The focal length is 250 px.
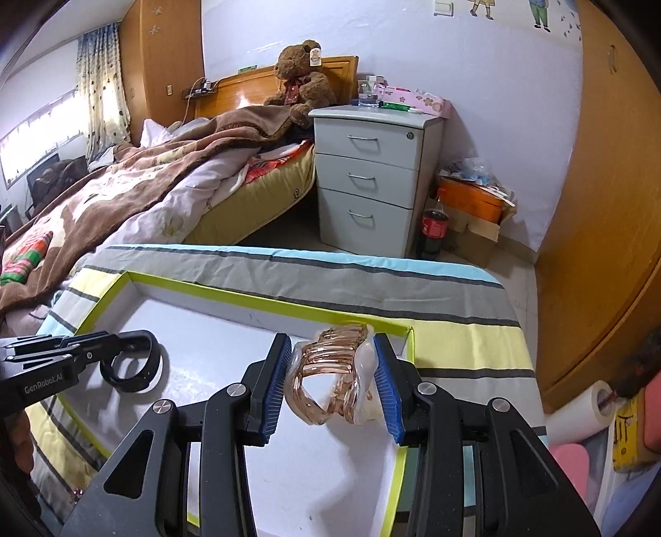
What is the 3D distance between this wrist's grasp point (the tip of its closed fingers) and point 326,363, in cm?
1.8

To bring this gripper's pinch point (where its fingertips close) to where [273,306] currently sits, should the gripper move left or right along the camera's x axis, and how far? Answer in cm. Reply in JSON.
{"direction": "left", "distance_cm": 4.1}

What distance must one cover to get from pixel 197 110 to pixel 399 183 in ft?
6.119

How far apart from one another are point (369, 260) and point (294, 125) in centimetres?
87.1

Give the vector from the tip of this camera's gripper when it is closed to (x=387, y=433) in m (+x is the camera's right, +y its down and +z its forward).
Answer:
(0.035, 0.060, 0.003)

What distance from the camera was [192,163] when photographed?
0.612 m

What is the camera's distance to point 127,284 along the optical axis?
0.675ft

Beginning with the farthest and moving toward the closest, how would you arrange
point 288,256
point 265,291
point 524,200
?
point 524,200
point 288,256
point 265,291

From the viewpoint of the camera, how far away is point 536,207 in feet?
2.825

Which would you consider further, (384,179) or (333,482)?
(384,179)

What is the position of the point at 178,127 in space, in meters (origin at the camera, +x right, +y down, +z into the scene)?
(-1.168, -1.172, 1.470)

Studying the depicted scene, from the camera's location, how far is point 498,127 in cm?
77.4

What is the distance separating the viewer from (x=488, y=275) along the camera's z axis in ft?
0.769

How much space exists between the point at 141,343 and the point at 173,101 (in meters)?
2.161

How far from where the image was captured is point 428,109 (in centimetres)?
77.4

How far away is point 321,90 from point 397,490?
1.123 m

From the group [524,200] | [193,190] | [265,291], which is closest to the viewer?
[265,291]

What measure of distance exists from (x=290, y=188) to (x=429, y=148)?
0.514 meters

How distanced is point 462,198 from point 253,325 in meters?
0.962

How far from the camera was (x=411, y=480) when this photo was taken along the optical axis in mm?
108

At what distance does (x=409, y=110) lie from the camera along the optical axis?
784 mm

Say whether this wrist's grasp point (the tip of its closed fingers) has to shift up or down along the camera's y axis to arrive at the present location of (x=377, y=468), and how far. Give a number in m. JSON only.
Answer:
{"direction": "down", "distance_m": 0.075}

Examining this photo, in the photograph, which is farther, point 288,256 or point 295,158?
point 295,158

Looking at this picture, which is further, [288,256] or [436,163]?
[436,163]

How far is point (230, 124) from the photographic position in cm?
84.6

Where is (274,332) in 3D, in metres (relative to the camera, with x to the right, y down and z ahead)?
(-0.041, 0.043, 0.191)

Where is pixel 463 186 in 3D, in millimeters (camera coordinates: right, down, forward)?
(528, -356, 849)
